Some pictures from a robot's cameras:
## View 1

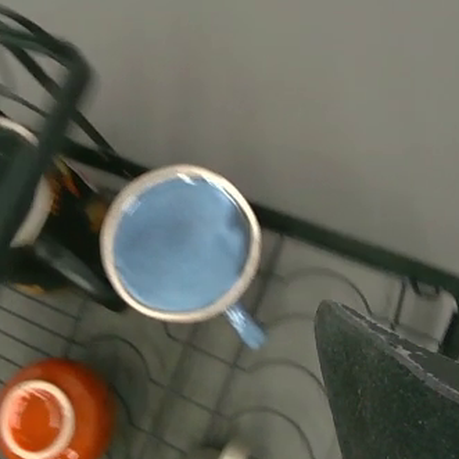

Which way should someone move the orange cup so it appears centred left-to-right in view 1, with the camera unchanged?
Right.
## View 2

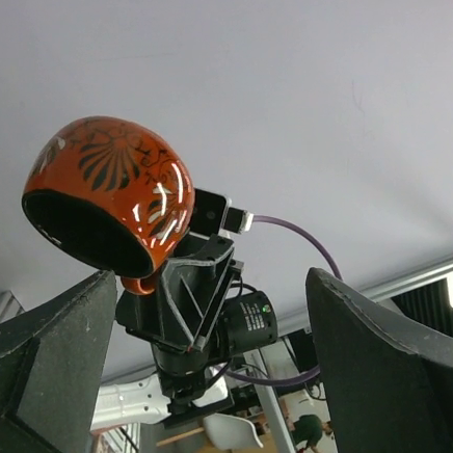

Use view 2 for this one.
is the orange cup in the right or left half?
Left.
